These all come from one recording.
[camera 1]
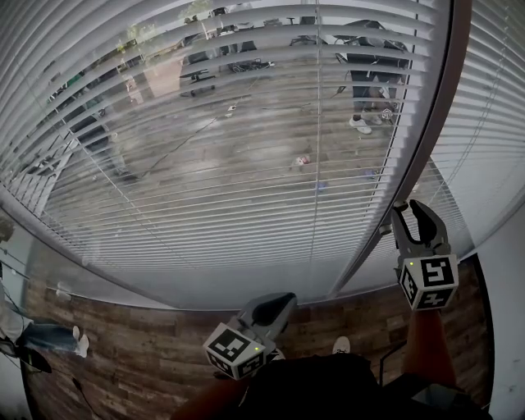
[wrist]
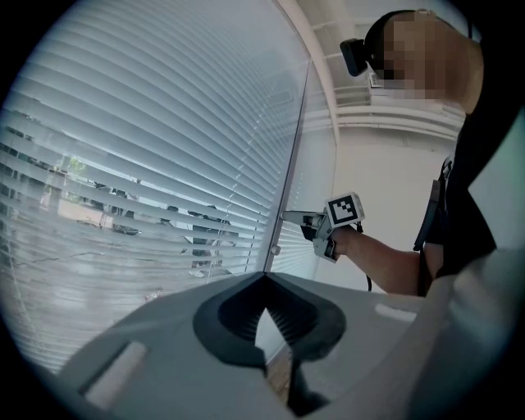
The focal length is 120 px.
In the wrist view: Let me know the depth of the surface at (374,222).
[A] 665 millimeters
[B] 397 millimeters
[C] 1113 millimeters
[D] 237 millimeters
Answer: [C]
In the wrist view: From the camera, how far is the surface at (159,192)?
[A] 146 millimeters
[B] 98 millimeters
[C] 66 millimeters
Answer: [A]
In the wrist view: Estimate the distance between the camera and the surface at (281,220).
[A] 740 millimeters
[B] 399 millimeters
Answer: [B]
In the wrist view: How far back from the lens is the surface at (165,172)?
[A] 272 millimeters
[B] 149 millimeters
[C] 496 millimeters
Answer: [B]
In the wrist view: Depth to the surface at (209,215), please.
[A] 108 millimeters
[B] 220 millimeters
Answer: [B]
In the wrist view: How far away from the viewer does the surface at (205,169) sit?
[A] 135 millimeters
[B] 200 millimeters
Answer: [B]
